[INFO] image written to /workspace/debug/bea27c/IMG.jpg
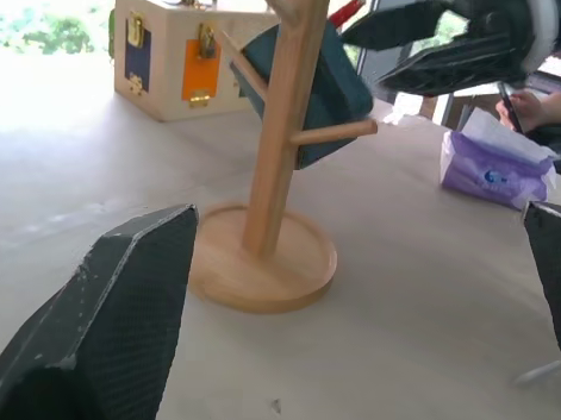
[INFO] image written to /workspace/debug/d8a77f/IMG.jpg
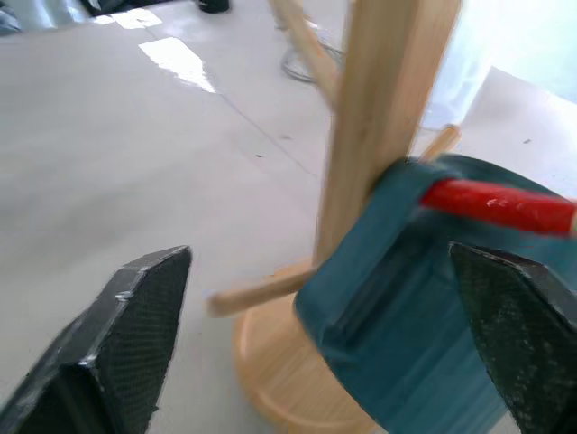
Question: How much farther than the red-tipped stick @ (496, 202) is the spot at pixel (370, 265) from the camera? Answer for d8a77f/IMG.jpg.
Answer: 1.1 in

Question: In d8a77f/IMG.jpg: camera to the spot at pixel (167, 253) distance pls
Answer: 3.6 in

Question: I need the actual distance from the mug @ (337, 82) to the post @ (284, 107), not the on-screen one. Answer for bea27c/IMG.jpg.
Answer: 1.7 in

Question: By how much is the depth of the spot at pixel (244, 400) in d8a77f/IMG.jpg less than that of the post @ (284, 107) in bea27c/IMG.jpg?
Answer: 1.8 in

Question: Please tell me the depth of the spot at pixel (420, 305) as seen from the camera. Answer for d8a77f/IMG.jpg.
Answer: 4.9 in

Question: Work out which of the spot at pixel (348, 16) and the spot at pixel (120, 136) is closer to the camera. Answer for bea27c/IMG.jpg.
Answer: the spot at pixel (348, 16)

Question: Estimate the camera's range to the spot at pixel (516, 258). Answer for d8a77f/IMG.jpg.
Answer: 3.1 in

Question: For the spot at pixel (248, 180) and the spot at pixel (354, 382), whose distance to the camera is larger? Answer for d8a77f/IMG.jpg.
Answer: the spot at pixel (248, 180)

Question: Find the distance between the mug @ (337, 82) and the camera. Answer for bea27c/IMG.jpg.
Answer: 11.3 in

